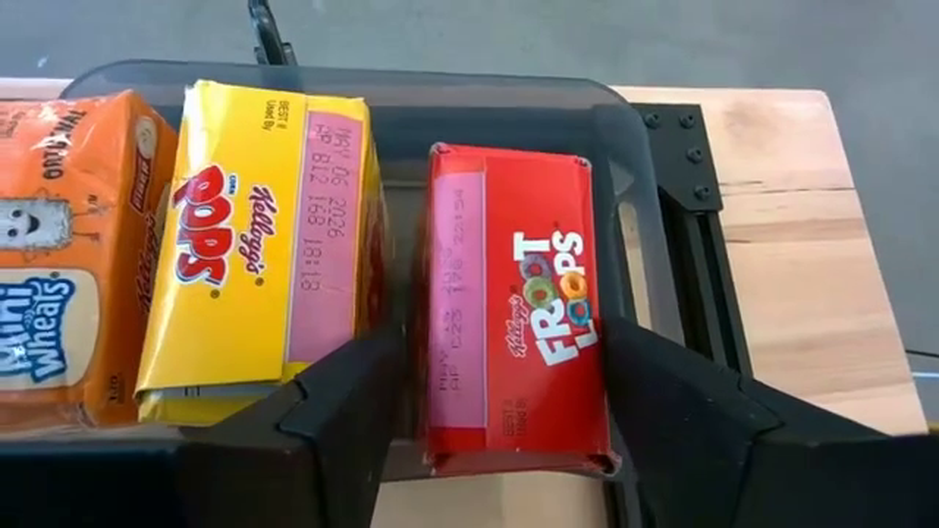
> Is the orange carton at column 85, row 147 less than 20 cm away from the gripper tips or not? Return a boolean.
true
